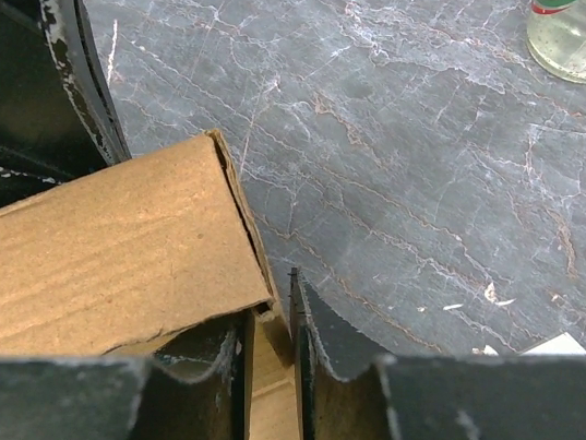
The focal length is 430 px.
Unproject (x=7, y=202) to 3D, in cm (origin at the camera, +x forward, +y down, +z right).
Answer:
(11.2, -0.5, -7.8)

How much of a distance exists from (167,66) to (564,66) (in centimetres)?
20.1

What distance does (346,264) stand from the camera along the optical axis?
0.186m

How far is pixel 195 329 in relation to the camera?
0.094 m

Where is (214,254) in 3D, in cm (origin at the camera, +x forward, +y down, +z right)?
(8.7, 0.7, -1.6)

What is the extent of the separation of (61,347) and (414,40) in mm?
222

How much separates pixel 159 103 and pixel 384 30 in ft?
0.416

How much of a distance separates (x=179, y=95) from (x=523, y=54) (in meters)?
0.181

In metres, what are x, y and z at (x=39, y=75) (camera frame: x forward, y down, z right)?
(0.095, -0.033, -0.058)

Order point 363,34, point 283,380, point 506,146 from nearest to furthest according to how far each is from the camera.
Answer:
1. point 283,380
2. point 506,146
3. point 363,34

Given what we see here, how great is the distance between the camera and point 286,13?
0.239m

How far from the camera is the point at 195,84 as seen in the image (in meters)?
0.223

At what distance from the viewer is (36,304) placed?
83mm

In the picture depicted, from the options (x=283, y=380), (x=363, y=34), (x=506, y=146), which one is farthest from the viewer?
(x=363, y=34)

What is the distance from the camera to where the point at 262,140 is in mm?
210

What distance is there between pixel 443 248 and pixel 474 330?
3.6 centimetres

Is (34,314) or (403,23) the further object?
(403,23)

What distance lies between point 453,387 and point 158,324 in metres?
0.061

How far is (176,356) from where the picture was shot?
0.256 ft

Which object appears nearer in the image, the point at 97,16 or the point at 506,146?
the point at 506,146

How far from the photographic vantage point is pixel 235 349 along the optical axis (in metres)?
0.084

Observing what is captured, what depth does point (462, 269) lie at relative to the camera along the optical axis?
0.185m
